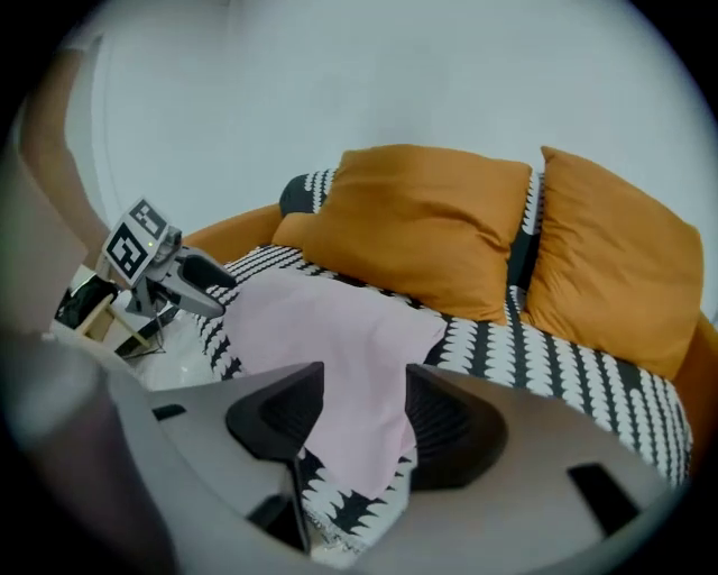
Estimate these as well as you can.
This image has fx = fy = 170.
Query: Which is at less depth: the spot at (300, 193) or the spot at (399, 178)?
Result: the spot at (399, 178)
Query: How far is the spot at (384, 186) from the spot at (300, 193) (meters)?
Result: around 0.52 m
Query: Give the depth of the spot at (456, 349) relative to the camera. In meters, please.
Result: around 0.23 m
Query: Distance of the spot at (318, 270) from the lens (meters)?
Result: around 0.47 m
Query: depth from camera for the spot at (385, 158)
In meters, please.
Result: around 0.33 m
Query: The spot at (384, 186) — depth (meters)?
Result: around 0.34 m
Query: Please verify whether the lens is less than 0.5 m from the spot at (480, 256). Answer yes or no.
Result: yes
